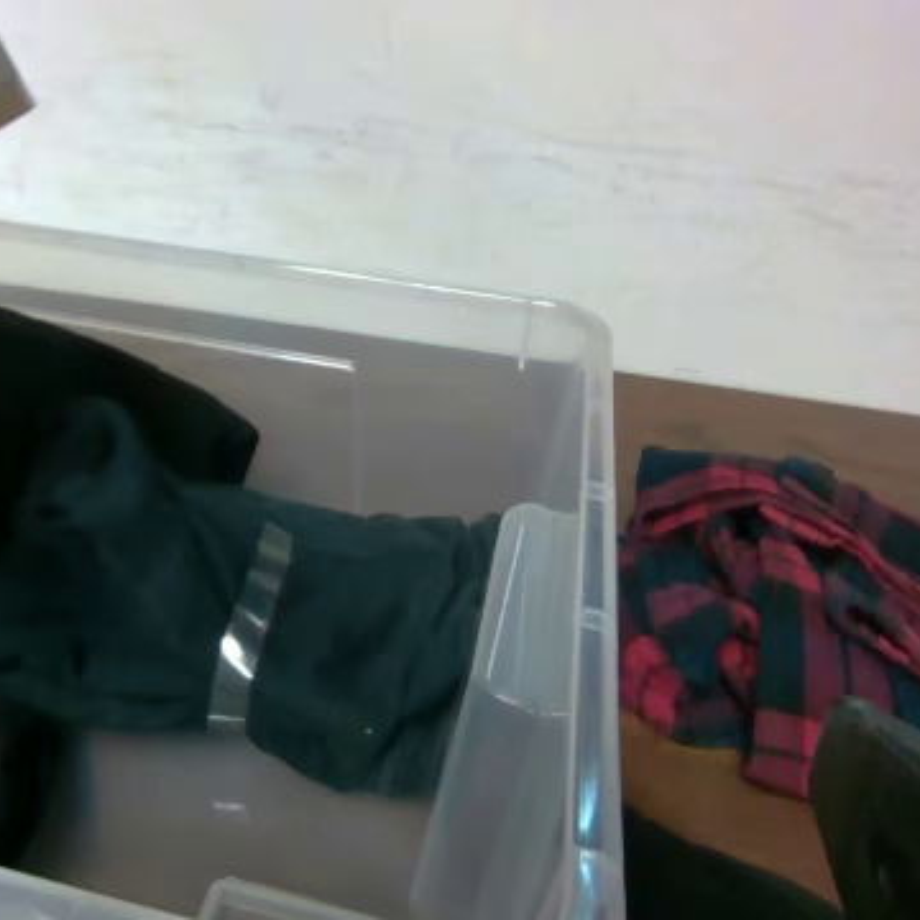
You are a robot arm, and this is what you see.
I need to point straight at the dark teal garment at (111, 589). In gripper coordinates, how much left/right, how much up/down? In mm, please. 95 millimetres left; 80 millimetres down
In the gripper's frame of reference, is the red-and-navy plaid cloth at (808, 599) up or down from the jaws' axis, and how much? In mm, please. 103 millimetres down
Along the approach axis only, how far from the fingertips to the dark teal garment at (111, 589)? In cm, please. 15.5 centimetres
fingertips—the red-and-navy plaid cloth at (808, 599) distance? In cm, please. 25.8 centimetres
